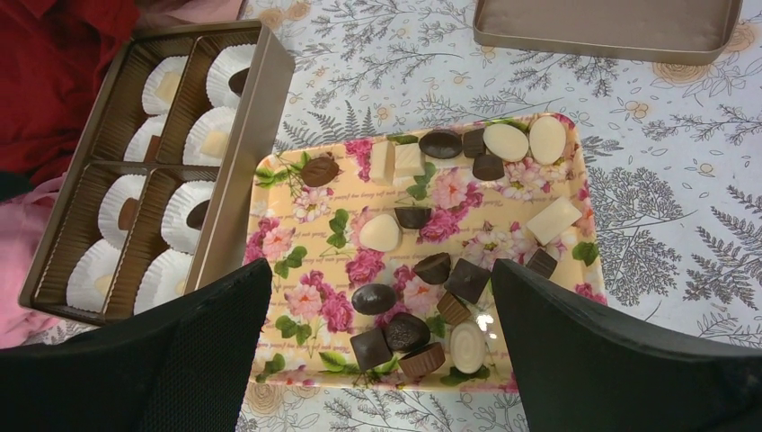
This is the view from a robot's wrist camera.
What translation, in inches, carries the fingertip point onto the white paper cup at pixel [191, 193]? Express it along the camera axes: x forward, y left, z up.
(10.2, 8.0, 1.8)
